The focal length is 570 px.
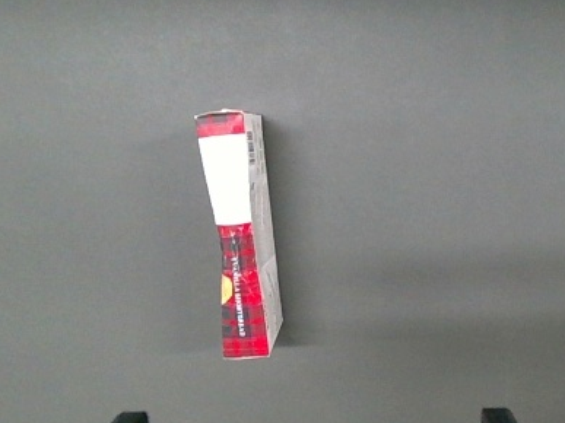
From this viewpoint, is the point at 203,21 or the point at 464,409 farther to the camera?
the point at 464,409

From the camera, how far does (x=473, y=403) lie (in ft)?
1.835

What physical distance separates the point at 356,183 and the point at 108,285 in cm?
25.7

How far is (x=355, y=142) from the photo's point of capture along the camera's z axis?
20.20 inches

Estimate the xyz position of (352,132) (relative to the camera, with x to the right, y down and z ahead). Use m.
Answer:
(0.064, -0.072, 0.512)

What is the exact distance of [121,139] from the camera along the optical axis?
1.765 feet

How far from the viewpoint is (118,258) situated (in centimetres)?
55.8

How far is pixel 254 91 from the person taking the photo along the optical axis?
517 mm

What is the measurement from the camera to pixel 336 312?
543 mm

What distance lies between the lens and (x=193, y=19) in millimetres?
513

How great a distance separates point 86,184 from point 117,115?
7.0 centimetres

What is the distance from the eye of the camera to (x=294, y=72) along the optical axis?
1.674 feet

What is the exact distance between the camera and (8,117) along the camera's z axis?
0.546m

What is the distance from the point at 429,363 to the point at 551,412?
0.448 feet

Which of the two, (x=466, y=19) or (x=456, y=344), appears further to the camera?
(x=456, y=344)

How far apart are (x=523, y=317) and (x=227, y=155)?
32.1cm

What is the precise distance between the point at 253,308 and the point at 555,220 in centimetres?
28.9

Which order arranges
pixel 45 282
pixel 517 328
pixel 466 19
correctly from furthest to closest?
pixel 45 282 > pixel 517 328 > pixel 466 19

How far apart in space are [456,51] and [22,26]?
0.381 m

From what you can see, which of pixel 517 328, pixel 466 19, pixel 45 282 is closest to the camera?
pixel 466 19

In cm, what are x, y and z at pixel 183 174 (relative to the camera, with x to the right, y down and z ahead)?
(-8.9, -3.4, 53.7)

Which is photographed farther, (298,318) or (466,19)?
(298,318)

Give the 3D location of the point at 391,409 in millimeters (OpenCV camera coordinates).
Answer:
(110, 200, 555)
